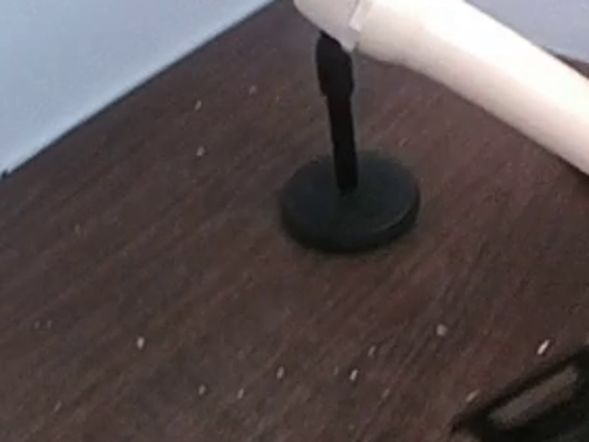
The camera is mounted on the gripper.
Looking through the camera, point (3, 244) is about 23.2 inches away.
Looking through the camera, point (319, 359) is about 17.8 inches away.
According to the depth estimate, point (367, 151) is 23.2 inches from the camera.
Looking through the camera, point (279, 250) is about 21.2 inches away.
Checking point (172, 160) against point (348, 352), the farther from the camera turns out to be point (172, 160).
